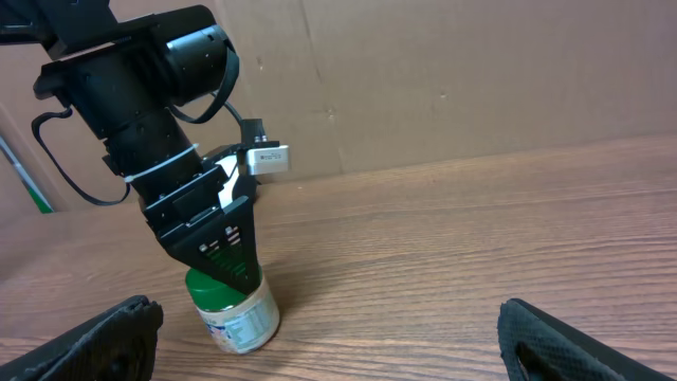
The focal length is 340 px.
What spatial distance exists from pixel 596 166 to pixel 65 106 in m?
0.607

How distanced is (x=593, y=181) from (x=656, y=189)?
0.199 ft

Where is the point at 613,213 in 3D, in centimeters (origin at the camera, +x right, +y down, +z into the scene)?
(31.2, 2.7, 38.1)

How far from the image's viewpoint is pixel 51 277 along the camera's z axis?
1.824 ft

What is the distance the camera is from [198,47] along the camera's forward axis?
0.272m

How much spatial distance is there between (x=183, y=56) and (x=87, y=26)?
6.3 centimetres

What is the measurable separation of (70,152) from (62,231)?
0.659 ft

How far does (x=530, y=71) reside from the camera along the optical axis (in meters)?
0.517

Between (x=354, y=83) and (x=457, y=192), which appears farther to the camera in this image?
(x=354, y=83)

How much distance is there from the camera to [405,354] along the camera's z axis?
0.286m

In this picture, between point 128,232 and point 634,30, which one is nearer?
point 634,30

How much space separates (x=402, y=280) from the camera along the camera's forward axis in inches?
14.36

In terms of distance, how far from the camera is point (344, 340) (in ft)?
1.027

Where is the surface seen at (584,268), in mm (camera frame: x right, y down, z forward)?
(235, 75, 321)

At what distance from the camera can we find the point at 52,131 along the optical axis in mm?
804

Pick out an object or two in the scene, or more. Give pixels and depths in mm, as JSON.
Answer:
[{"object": "jar", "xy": [238, 313], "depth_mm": 301}, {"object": "brown cardboard wall", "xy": [476, 74], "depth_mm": 535}]

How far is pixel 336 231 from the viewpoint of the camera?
0.482 meters
